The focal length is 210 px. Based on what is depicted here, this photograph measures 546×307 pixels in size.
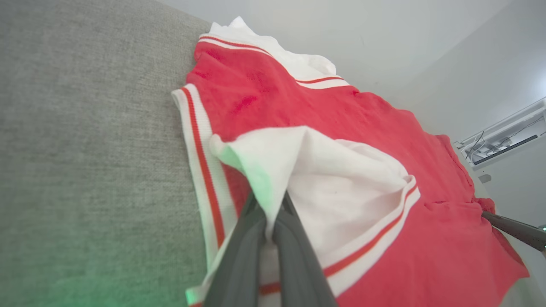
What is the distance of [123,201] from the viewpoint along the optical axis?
84 millimetres

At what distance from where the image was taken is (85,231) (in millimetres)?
73

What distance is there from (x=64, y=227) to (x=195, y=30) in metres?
0.15

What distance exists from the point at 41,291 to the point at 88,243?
0.02 metres

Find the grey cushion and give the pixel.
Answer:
(85,149)

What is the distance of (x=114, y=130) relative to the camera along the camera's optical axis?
9.4 centimetres

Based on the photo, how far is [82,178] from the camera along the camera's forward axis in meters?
0.08

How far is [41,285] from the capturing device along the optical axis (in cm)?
6.0

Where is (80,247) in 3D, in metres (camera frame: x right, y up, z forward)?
(-0.066, -0.035, 0.070)

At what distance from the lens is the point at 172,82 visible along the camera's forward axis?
0.12 meters

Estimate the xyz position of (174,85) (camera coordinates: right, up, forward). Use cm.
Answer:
(-5.7, 3.7, 12.4)

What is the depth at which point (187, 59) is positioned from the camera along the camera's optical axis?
0.14 m

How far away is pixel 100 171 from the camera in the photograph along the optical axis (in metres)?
0.08
